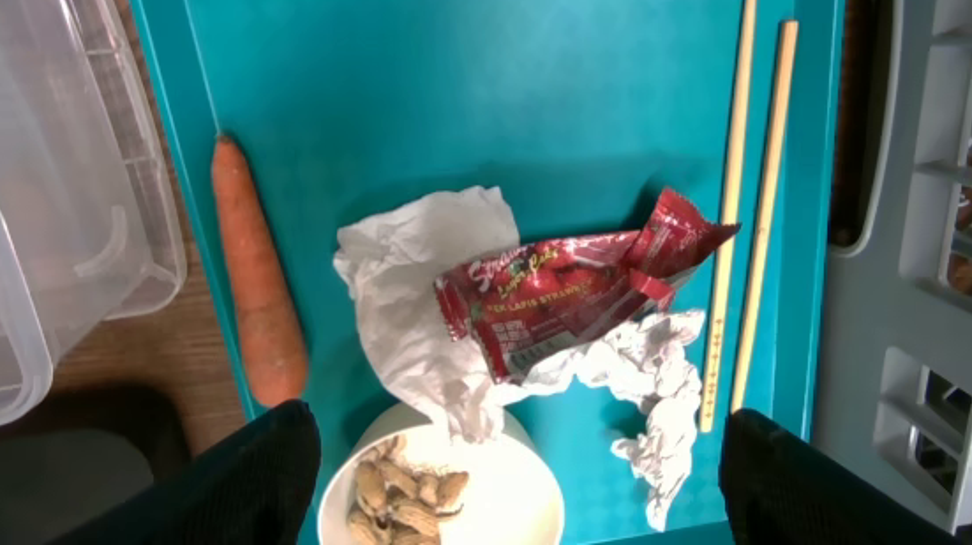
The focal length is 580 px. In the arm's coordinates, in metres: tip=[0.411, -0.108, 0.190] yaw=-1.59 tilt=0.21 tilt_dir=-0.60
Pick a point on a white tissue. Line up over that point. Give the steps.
White tissue: pixel (456, 226)
Going straight down, the gripper lands at: (476, 193)
Error right in the image ~ -0.010 m
Error up in the image ~ -0.015 m
Image right, in the arm's axes = (cos(yaw), sin(yaw)) = (cos(-1.59), sin(-1.59)) = (-0.019, -1.000)
Image up, in the arm's axes = (-sin(yaw), cos(yaw)) = (1.000, -0.019)
Move = error right * image right + error up * image up = -0.010 * (-0.019, -1.000) + (-0.015) * (1.000, -0.019) = (-0.015, 0.010) m
Goal = tip + move = (0.411, -0.108) + (-0.015, 0.010) = (0.396, -0.098) m
Length of the move = sqrt((-0.015)**2 + 0.010**2) = 0.018 m
Lined up before the move (within 0.02 m)? 0.018 < 0.02, so yes
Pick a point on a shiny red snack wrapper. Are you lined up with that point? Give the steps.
Shiny red snack wrapper: pixel (538, 298)
Going straight down, the gripper lands at: (476, 193)
Error right in the image ~ 0.027 m
Error up in the image ~ -0.043 m
Image right, in the arm's axes = (cos(yaw), sin(yaw)) = (cos(-1.59), sin(-1.59)) = (-0.019, -1.000)
Image up, in the arm's axes = (-sin(yaw), cos(yaw)) = (1.000, -0.019)
Move = error right * image right + error up * image up = 0.027 * (-0.019, -1.000) + (-0.043) * (1.000, -0.019) = (-0.044, -0.026) m
Goal = tip + move = (0.411, -0.108) + (-0.044, -0.026) = (0.367, -0.134) m
Length of the move = sqrt((-0.044)**2 + (-0.026)**2) = 0.051 m
Lined up (within 0.02 m)? 0.051 >= 0.02, so no
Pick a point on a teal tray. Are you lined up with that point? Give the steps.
Teal tray: pixel (424, 52)
Going straight down, the gripper lands at: (476, 193)
Error right in the image ~ -0.022 m
Error up in the image ~ 0.063 m
Image right, in the arm's axes = (cos(yaw), sin(yaw)) = (cos(-1.59), sin(-1.59)) = (-0.019, -1.000)
Image up, in the arm's axes = (-sin(yaw), cos(yaw)) = (1.000, -0.019)
Move = error right * image right + error up * image up = -0.022 * (-0.019, -1.000) + 0.063 * (1.000, -0.019) = (0.063, 0.021) m
Goal = tip + move = (0.411, -0.108) + (0.063, 0.021) = (0.474, -0.087) m
Length of the move = sqrt(0.063**2 + 0.021**2) = 0.066 m
Lined up (within 0.02 m)? 0.066 >= 0.02, so no
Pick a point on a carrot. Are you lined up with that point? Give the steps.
Carrot: pixel (276, 360)
Going straight down, the gripper lands at: (476, 193)
Error right in the image ~ -0.094 m
Error up in the image ~ -0.075 m
Image right, in the arm's axes = (cos(yaw), sin(yaw)) = (cos(-1.59), sin(-1.59)) = (-0.019, -1.000)
Image up, in the arm's axes = (-sin(yaw), cos(yaw)) = (1.000, -0.019)
Move = error right * image right + error up * image up = -0.094 * (-0.019, -1.000) + (-0.075) * (1.000, -0.019) = (-0.073, 0.095) m
Goal = tip + move = (0.411, -0.108) + (-0.073, 0.095) = (0.338, -0.013) m
Length of the move = sqrt((-0.073)**2 + 0.095**2) = 0.120 m
Lined up (within 0.02 m)? 0.120 >= 0.02, so no
